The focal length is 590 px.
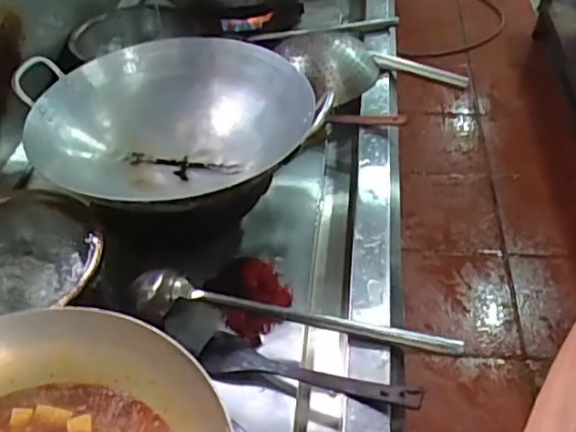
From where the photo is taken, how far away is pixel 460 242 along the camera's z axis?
7.194 feet

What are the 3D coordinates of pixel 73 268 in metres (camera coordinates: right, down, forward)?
(-0.314, 0.077, 0.874)

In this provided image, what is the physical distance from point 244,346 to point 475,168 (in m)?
1.938

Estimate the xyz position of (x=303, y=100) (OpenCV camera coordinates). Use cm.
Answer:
(2.7, -20.7, 105.9)

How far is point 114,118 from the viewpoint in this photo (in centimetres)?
116.1

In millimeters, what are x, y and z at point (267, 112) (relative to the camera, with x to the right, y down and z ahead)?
(-38, -195, 1113)

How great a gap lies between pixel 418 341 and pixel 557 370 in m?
0.401

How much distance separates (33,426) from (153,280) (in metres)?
0.248

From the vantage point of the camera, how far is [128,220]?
101.6cm

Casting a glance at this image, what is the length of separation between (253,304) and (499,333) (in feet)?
4.145

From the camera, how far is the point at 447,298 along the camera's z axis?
1.965m

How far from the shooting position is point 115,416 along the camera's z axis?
749 mm

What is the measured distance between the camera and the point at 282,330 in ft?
2.964

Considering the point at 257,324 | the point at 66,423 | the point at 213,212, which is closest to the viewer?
the point at 66,423

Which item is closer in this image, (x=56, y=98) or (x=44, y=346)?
(x=44, y=346)

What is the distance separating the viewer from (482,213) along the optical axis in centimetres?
231.7

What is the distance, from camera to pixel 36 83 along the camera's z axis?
113.0 cm

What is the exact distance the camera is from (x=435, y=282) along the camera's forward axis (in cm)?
201.1

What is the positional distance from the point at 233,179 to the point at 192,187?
82mm

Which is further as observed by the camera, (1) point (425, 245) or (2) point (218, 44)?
(1) point (425, 245)

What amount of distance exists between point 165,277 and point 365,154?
1.645 ft

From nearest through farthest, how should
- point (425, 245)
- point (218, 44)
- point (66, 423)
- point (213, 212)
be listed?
point (66, 423) → point (213, 212) → point (218, 44) → point (425, 245)

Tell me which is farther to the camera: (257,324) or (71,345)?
(257,324)
